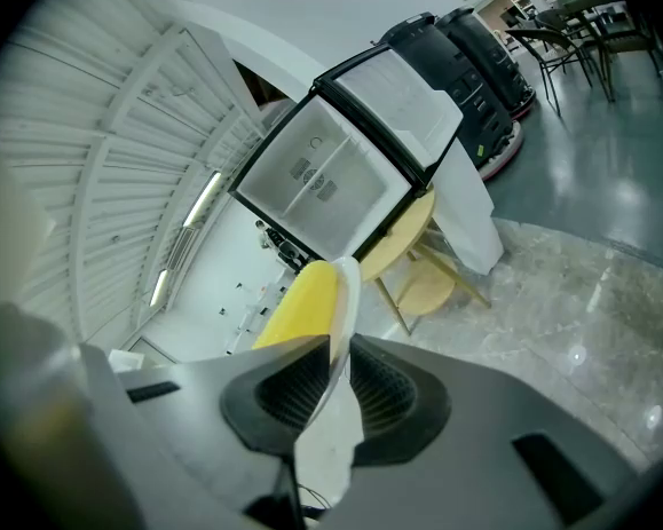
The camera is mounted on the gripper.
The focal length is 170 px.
Operator: Need to know how much deeper the surface at (215, 291) is than the surface at (368, 226).
A: 753.6 centimeters B: 1548.6 centimeters C: 366.7 centimeters D: 3182.2 centimeters
Robot: C
Operator: Is the surface at (383, 99) in front of the surface at (424, 251), as seen from the camera?
A: Yes B: No
Robot: A
Operator: Guess how far the surface at (204, 350) is from the lens.
A: 4588.7 centimeters B: 980.0 centimeters C: 452.9 centimeters D: 2120.6 centimeters
Robot: C
